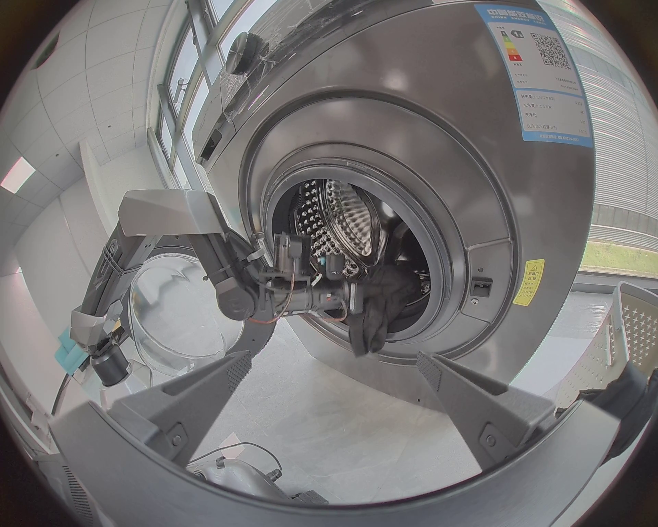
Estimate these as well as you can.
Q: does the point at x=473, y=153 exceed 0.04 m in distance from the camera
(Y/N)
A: Y
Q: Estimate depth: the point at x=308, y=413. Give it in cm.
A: around 47.5 cm
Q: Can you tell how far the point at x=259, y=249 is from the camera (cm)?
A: around 37.7 cm
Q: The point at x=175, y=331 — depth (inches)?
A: around 13.4 in
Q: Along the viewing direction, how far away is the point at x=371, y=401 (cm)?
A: around 45.4 cm
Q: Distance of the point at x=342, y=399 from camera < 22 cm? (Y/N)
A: N
